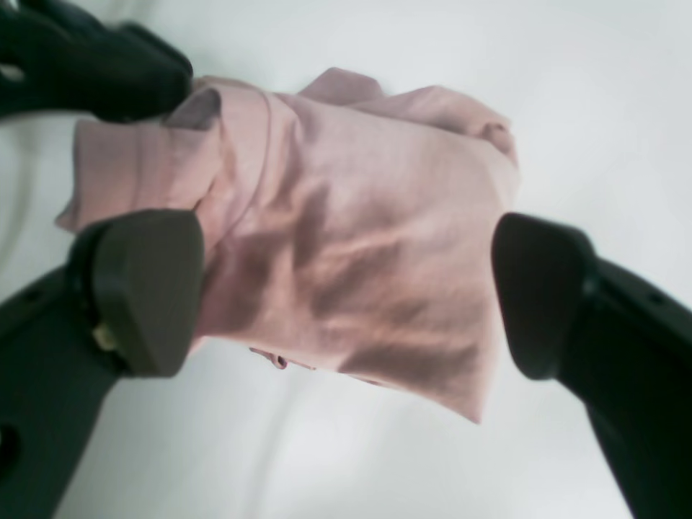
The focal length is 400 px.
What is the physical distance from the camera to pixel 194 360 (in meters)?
0.246

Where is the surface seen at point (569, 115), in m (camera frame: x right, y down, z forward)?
(0.151, -0.098, 0.267)

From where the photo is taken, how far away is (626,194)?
25.0 centimetres

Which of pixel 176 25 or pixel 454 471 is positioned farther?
pixel 176 25

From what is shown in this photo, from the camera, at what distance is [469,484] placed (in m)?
0.215

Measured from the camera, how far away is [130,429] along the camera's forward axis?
0.237 metres

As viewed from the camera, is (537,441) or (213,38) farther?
(213,38)

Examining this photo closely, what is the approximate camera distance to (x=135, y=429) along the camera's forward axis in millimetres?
237

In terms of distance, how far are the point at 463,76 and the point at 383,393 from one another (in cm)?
22.4

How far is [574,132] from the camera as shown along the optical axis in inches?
10.40

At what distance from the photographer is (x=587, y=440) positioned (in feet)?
0.705

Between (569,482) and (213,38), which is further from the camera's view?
(213,38)

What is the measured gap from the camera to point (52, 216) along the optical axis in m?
0.283

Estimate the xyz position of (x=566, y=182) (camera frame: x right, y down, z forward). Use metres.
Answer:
(0.143, -0.050, 0.256)

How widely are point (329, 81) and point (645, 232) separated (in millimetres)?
231

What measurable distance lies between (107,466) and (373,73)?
313mm

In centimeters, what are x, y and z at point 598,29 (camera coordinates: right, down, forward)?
(18.2, -16.6, 28.3)

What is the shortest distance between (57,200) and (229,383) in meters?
0.189

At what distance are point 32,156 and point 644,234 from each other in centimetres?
43.3

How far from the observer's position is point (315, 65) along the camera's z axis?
11.81 inches

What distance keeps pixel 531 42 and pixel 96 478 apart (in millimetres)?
406
